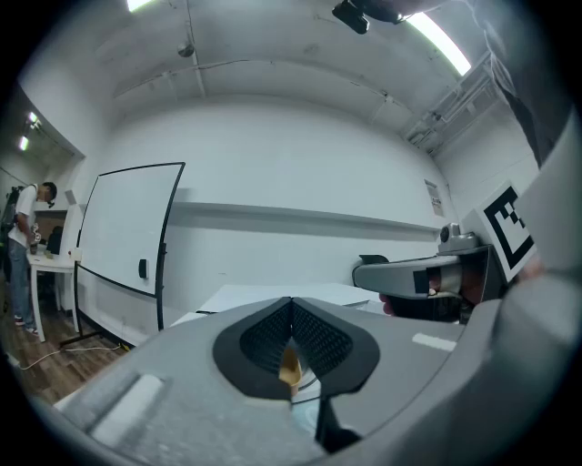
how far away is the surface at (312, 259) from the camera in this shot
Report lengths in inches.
44 in
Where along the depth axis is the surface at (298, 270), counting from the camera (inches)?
42 in
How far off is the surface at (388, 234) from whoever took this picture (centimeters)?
132 cm
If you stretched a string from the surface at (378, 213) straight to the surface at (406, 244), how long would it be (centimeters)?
66 cm
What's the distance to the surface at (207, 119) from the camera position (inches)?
43 in
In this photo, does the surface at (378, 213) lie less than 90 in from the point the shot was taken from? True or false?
true
